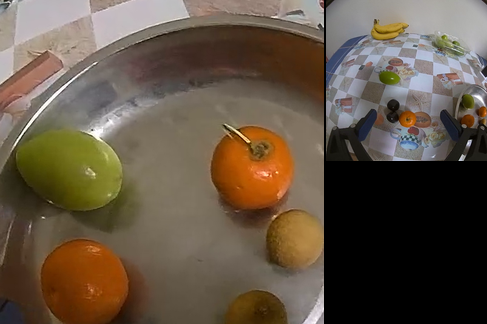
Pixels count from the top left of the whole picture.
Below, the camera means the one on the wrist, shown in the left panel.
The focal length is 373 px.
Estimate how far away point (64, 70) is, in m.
0.237
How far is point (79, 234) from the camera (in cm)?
18.9
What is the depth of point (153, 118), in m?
0.203
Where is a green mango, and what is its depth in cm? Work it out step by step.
Location: (68, 170)
Opposite edges: (69, 128), (69, 210)
Apparent span = 210 − 128 = 82 px
Real span ≈ 4.0 cm
Distance from the camera = focal length × real span ÷ apparent span = 373 × 4.0 ÷ 82 = 18.2 cm
